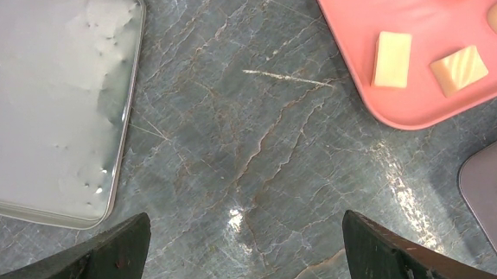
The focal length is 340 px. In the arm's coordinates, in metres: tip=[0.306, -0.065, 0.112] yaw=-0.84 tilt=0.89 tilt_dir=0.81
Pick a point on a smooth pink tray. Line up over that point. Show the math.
Smooth pink tray: pixel (362, 2)
Going straight down, the gripper lands at: (260, 205)
Error right in the image ≈ 0.074 m
Error up in the image ≈ 0.144 m
Image right, in the arm's axes = (cos(yaw), sin(yaw)) = (cos(-0.84), sin(-0.84)) = (0.667, -0.745)
Image up, in the arm's axes = (-sin(yaw), cos(yaw)) = (0.745, 0.667)
Move = error right · image right + error up · image up = 0.074 · (0.667, -0.745) + 0.144 · (0.745, 0.667) = (0.157, 0.041) m
New position = tip + move = (0.306, -0.065) + (0.157, 0.041) = (0.463, -0.024) m
Length of the move = √(0.157² + 0.041²) = 0.162 m
Already lined up (within 0.02 m)? 0.162 ≥ 0.02, so no
